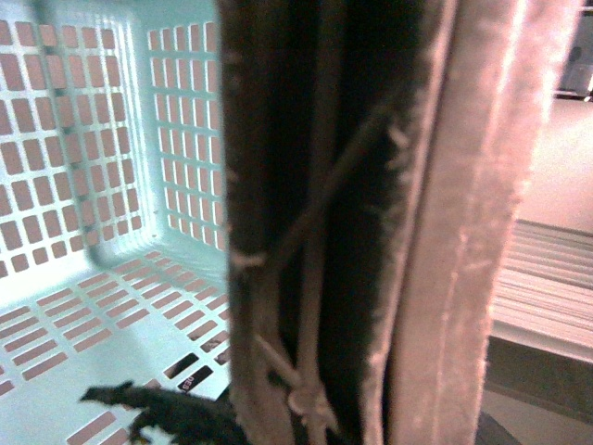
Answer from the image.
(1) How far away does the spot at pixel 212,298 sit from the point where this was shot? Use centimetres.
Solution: 29.6 centimetres.
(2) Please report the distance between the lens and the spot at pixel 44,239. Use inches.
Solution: 11.2 inches.
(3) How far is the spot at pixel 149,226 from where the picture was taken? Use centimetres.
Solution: 34.4 centimetres.
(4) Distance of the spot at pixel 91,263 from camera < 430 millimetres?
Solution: Yes.
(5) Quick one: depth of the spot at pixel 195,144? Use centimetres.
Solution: 29.6 centimetres.
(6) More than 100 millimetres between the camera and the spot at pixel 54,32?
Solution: Yes.
